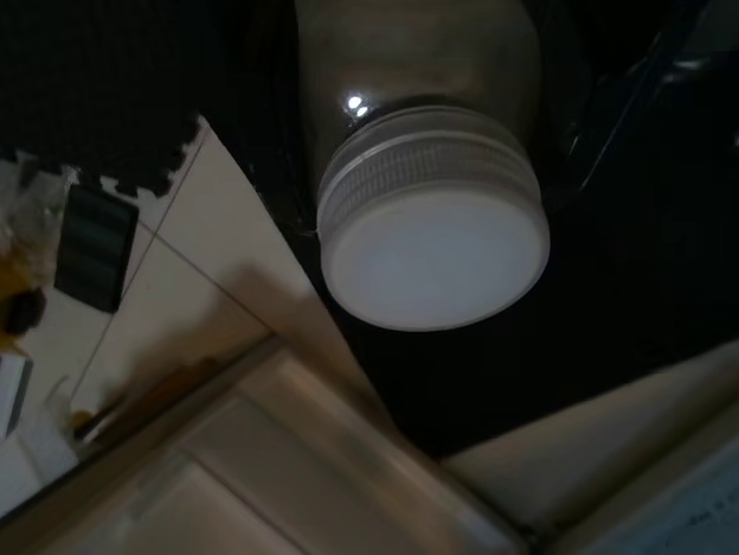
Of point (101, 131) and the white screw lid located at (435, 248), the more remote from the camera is point (101, 131).
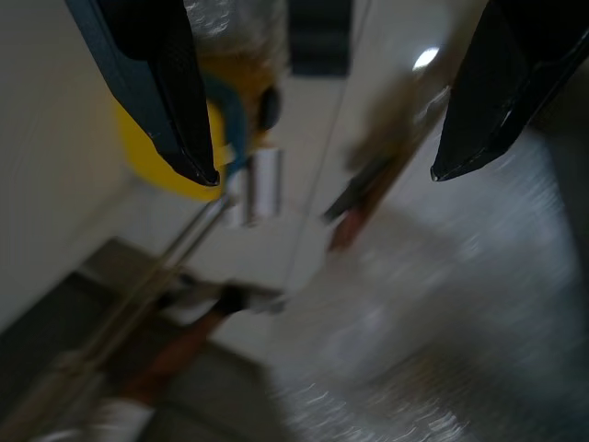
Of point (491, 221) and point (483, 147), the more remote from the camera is point (491, 221).
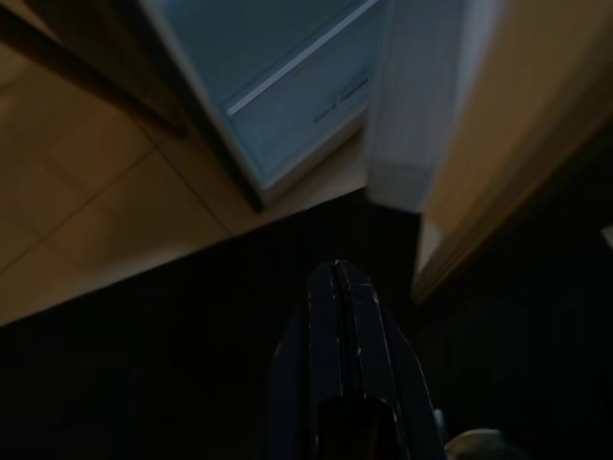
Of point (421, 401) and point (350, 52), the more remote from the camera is point (350, 52).
